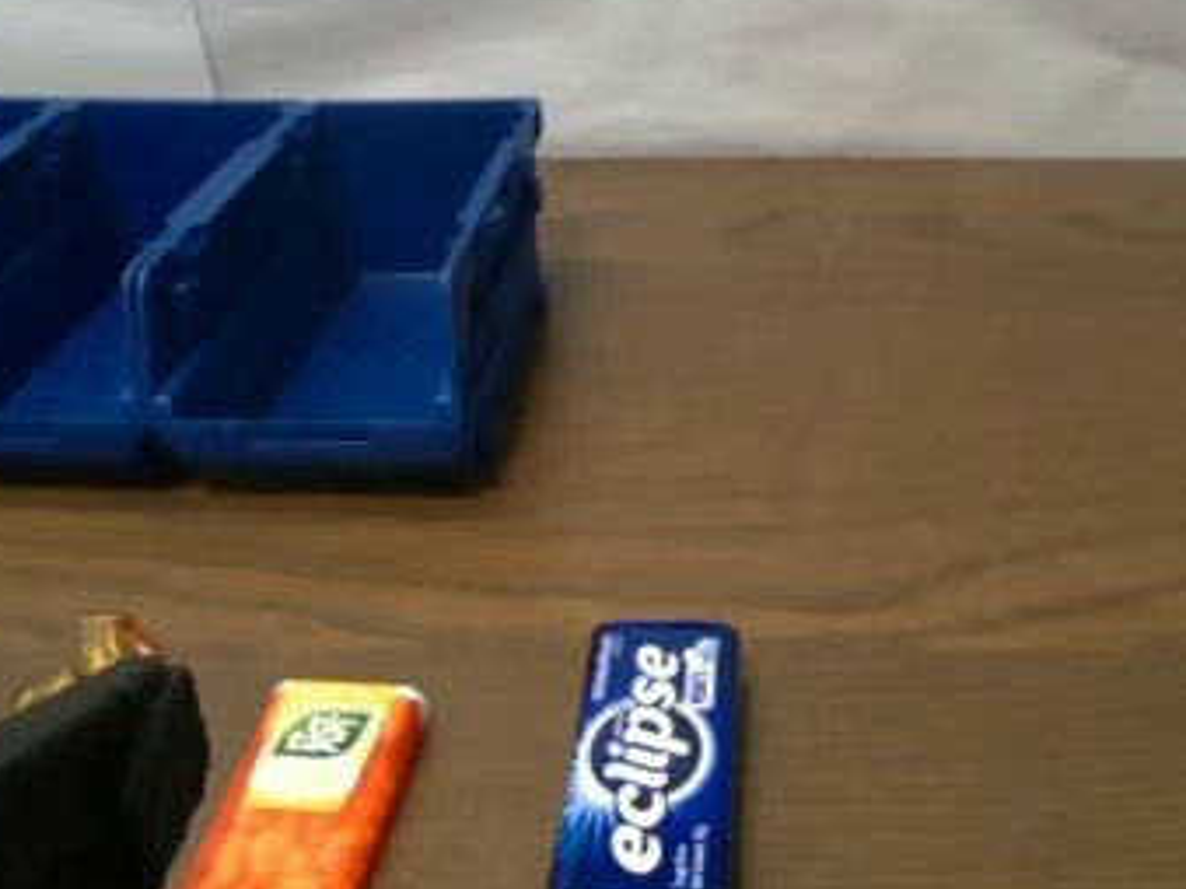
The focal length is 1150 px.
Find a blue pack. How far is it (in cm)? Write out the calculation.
Pixel: (645, 827)
Edge pixels: (571, 769), (732, 782)
Size in pixels = √((732 − 571)² + (782 − 769)²) = 162 px
Physical size ≈ 3.6 cm
Depth = focal length × physical size ÷ size in pixels = 1150 × 3.6 ÷ 162 = 25.6 cm
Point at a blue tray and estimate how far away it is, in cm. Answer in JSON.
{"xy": [1, 281], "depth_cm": 42.1}
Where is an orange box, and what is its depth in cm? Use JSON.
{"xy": [295, 834], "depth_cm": 25.6}
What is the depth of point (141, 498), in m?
0.379
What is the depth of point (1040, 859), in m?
0.267
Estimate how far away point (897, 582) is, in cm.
34.6
